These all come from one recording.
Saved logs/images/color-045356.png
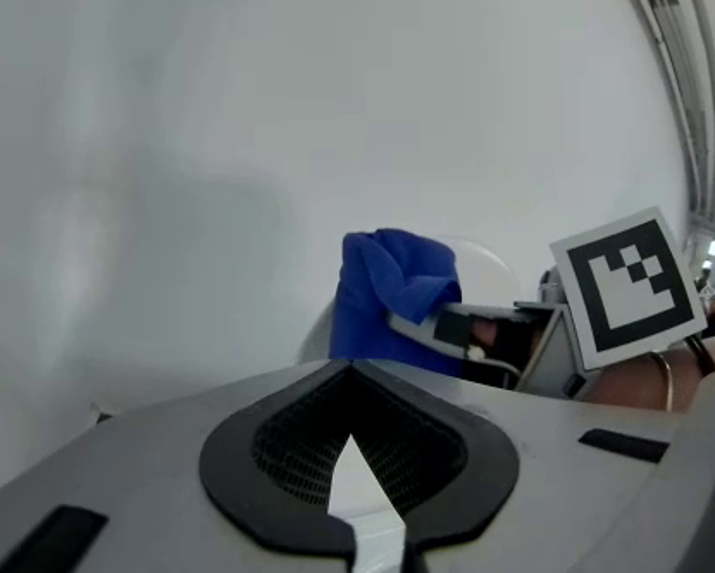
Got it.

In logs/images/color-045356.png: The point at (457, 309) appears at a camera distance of 6.6 in.
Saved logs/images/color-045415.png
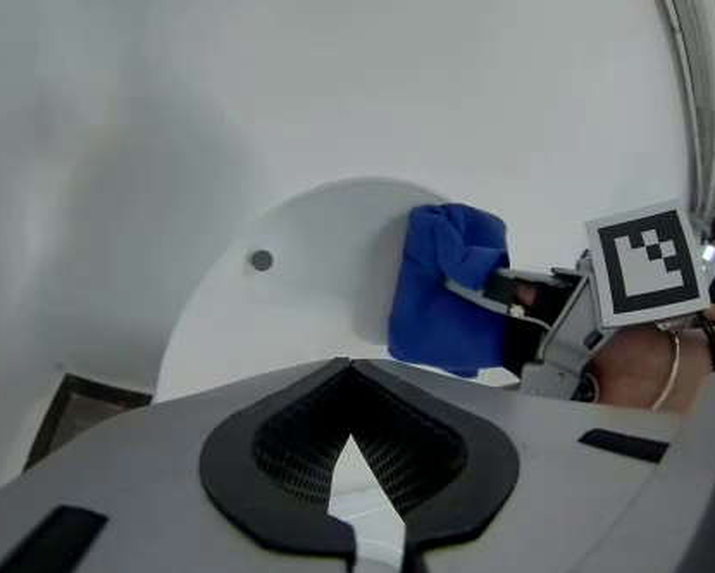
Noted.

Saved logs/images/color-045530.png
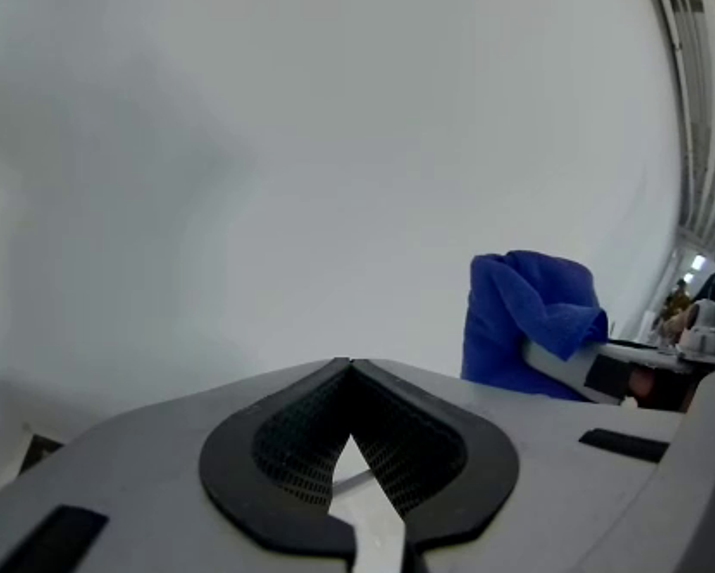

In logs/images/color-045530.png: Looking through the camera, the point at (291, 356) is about 17.3 in away.
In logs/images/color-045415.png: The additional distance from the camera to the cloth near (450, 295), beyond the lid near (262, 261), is 1.4 in.
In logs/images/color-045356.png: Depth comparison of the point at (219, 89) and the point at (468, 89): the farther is the point at (468, 89).
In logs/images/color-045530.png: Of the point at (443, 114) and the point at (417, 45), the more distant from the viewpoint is the point at (443, 114).
